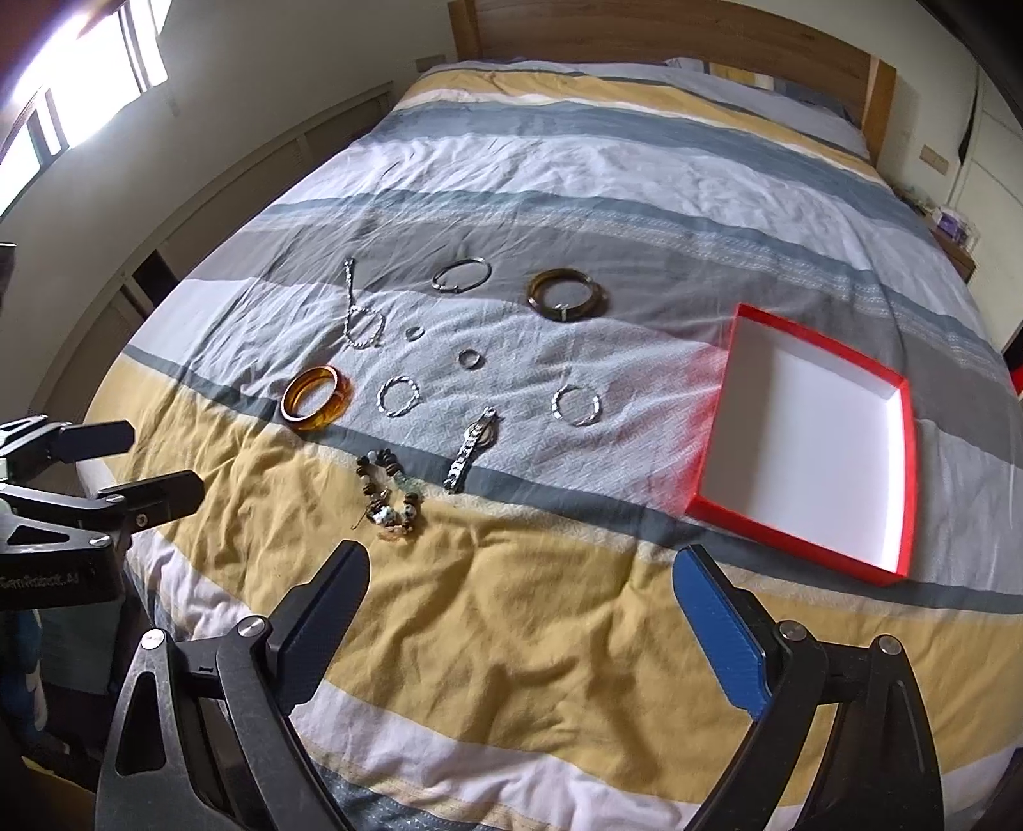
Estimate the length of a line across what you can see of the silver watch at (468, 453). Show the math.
Actual span: about 7.7 cm
Opposite edges: (445, 489), (496, 410)
Apparent span = sqrt((496 - 445)^2 + (489 - 410)^2) = 94 px
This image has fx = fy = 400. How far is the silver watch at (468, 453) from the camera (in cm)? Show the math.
Distance = focal length * actual span / apparent span = 400 * 7.7 / 94 = 32.8 cm
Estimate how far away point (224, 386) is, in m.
0.385
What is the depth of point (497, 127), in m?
0.763
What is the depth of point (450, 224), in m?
0.495
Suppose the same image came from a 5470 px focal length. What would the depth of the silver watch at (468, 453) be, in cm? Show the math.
Distance = focal length * actual span / apparent span = 5470 * 7.7 / 94 = 448.1 cm
